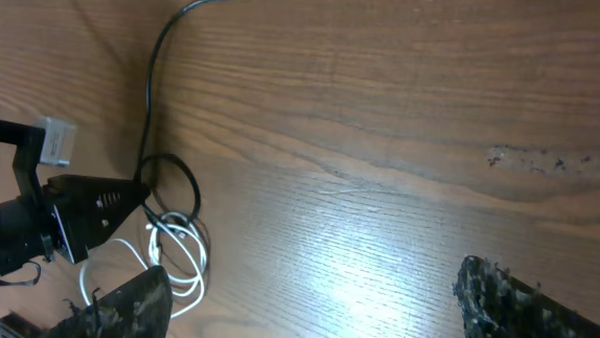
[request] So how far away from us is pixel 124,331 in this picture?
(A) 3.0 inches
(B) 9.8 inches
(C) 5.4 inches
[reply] (A)
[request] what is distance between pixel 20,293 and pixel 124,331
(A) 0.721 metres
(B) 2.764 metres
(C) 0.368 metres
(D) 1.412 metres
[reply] (A)
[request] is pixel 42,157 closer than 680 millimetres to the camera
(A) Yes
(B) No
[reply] (A)
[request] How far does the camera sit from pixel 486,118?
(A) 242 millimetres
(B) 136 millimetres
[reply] (A)
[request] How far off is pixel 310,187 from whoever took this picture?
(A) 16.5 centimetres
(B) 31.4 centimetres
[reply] (B)
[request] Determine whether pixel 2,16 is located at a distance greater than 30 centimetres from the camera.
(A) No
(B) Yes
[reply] (B)
